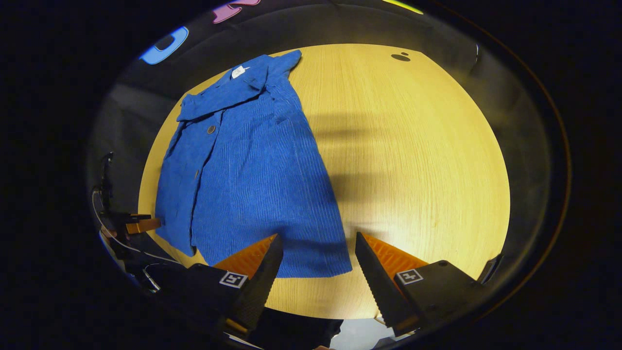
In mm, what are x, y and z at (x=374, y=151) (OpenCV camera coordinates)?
(76, -38, 176)

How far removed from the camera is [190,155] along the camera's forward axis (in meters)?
0.255

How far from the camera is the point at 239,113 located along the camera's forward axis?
25.4 centimetres

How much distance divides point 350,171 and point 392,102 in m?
0.154

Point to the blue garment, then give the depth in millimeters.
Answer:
(252,166), 203 millimeters

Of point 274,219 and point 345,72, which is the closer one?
point 274,219

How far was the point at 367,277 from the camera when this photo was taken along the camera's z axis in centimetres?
9.7

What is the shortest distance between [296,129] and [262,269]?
18.8 centimetres

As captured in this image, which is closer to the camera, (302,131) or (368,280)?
(368,280)

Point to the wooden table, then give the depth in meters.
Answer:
[413, 146], 0.166 meters

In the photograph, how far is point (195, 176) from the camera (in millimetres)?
226

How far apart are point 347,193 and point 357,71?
283 millimetres

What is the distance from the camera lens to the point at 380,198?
15.8cm

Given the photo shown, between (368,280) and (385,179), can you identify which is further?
(385,179)

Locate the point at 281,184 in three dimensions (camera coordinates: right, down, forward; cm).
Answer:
(-3.8, 0.8, 18.4)

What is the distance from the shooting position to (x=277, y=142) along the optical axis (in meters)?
0.204

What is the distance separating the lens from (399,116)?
0.603ft

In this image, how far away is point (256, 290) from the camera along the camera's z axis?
0.063 meters

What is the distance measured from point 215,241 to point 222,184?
97 mm
